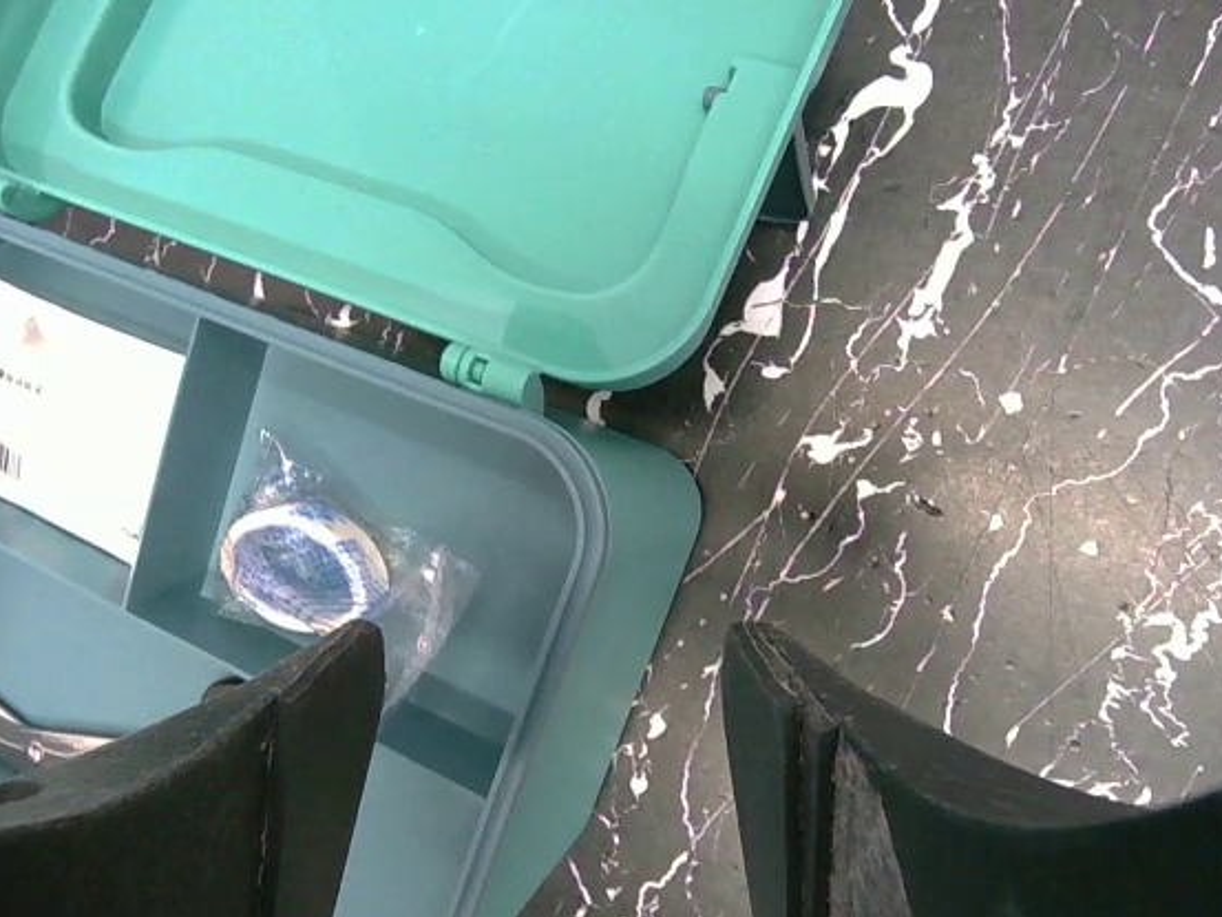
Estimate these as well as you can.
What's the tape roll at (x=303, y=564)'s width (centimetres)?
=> 3.9 cm
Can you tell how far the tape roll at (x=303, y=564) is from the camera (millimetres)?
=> 200 mm
